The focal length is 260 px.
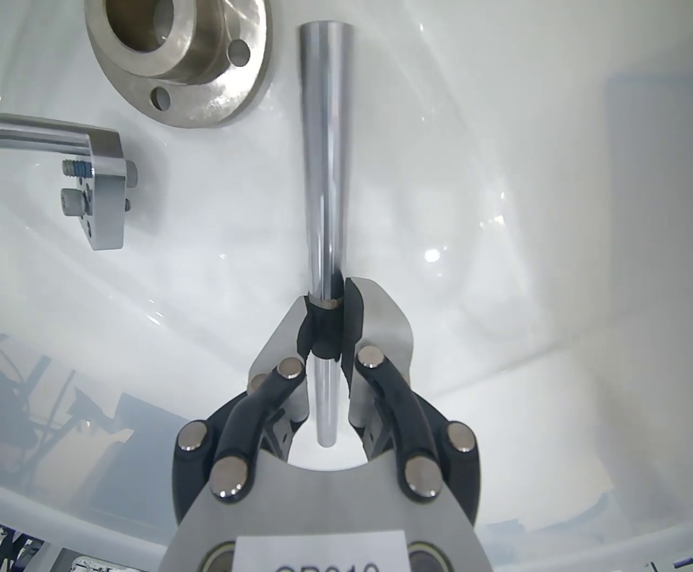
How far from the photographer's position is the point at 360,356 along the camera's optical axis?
0.08 meters

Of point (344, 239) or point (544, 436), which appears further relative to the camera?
point (544, 436)

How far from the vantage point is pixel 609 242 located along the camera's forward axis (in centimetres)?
11.3

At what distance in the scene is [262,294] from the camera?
0.14 meters

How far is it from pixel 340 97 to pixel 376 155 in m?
0.03

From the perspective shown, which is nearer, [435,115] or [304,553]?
[304,553]

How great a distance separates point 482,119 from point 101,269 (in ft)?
0.65

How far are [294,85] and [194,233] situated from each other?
0.08 metres

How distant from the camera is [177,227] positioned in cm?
12.4

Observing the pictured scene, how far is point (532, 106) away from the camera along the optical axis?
88 millimetres

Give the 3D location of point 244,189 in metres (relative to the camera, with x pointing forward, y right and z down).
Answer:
(0.115, -0.041, -0.041)

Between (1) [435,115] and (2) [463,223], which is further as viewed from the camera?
(2) [463,223]

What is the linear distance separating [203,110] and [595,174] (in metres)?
0.16

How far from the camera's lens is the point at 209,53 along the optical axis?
83 mm

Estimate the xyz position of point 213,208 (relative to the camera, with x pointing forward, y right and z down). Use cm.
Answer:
(11.9, -5.8, -3.5)

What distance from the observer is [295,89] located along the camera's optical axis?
0.10m

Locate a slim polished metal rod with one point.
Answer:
[325,161]

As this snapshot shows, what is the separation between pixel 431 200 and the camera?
0.363 feet

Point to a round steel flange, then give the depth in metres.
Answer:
(178, 58), 0.078 metres
